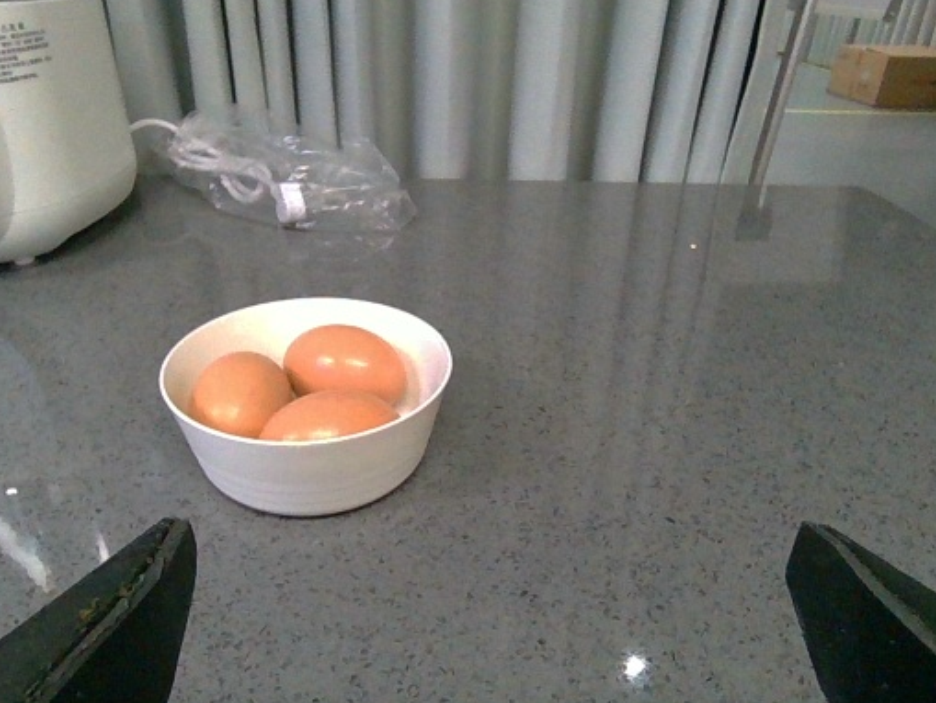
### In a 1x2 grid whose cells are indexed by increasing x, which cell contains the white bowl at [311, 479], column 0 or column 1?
Column 0

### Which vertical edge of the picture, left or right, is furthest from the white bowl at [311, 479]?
Right

